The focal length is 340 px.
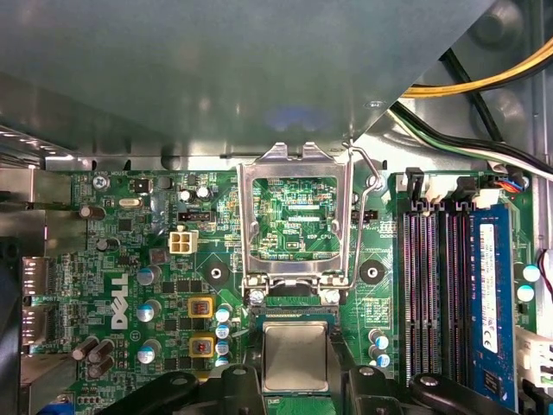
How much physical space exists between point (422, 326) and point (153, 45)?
0.517 ft

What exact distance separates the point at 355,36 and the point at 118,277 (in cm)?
15.1

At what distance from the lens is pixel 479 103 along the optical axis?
0.584ft

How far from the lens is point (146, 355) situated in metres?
0.155

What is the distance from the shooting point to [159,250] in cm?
16.5

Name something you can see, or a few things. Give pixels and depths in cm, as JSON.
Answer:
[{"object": "cpu", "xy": [295, 356], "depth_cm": 15.6}, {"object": "green motherboard", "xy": [130, 258], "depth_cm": 16.5}]

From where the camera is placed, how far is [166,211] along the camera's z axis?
0.166m

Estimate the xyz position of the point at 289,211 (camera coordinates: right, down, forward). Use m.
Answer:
(0.006, 0.000, 0.167)

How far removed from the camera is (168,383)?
98 mm

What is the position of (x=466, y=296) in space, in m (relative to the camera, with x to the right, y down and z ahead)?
(0.089, 0.040, 0.160)

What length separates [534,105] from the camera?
0.180 meters

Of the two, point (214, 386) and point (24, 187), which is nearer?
point (214, 386)

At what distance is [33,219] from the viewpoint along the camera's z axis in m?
0.136

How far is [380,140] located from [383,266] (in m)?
0.065

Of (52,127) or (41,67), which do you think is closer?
(41,67)

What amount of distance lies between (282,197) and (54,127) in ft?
0.321

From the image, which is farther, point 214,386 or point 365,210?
point 365,210

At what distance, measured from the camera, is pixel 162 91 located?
0.297 feet
